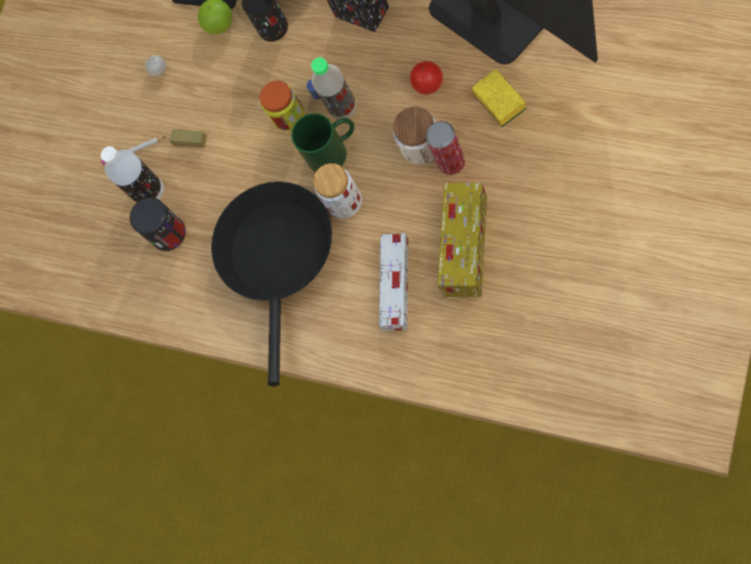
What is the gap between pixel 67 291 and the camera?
2.33 m

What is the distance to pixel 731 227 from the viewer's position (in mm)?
2075

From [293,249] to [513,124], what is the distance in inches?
18.98

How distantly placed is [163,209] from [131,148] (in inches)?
9.40

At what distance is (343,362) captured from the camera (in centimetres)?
215.9

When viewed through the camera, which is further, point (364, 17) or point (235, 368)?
point (235, 368)

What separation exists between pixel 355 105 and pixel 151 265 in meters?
0.51

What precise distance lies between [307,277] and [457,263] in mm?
305

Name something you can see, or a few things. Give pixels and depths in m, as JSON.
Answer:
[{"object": "can", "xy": [445, 148], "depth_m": 2.108}]

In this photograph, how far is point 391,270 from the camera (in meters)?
2.16

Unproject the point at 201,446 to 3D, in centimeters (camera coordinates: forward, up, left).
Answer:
(300.7, -42.3, 44.7)

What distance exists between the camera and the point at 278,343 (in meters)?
2.14

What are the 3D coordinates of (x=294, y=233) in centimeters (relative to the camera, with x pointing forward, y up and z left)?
(225.7, 9.3, 15.7)

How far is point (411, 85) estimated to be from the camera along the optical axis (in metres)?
2.26

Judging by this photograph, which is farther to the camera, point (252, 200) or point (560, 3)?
point (252, 200)

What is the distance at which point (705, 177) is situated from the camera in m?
2.11

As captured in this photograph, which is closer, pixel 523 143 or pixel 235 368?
pixel 523 143

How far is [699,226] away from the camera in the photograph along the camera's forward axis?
208.8 cm
